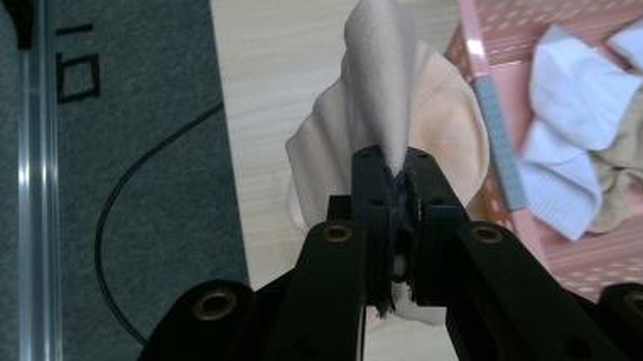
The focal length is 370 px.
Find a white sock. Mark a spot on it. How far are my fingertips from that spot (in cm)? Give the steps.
Where the fingertips would meet: pixel (388, 183), depth: about 11.4 cm
White sock: pixel (583, 88), depth: about 27.8 cm
Ahead = object depth - fingertip depth = 27.8 - 11.4 = 16.4 cm
Right of the fingertips: about 16.3 cm
Down from the fingertips: about -6.1 cm
Straight-line distance = sqrt(ahead^2 + right^2 + down^2) = sqrt(16.4^2 + 16.3^2 + (-6.1)^2) = 23.9 cm
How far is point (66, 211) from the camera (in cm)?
90.2
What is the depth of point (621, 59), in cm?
30.2
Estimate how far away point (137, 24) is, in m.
0.981
